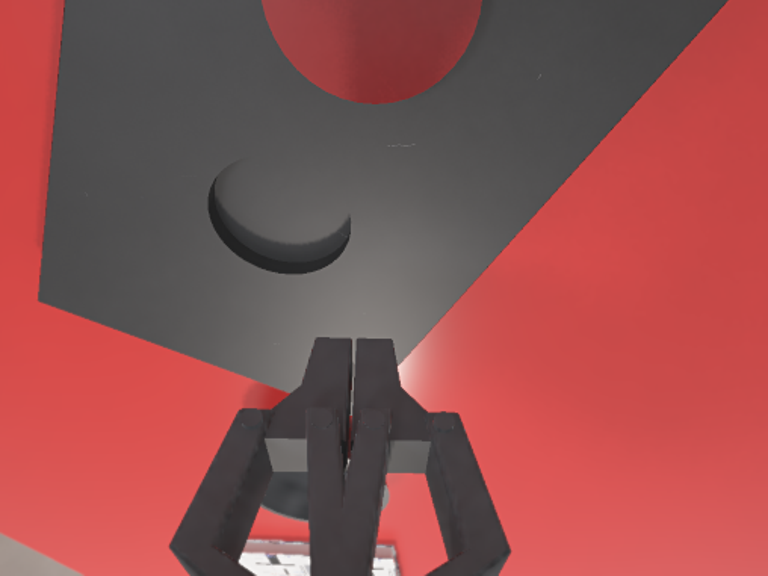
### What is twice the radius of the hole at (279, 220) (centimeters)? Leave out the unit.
4.6

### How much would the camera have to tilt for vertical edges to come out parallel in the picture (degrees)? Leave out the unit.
47

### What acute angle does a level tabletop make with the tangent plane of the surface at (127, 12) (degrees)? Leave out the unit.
0

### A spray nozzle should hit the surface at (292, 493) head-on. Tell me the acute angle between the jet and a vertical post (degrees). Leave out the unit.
56

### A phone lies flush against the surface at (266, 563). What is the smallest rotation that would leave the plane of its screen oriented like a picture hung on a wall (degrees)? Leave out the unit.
90

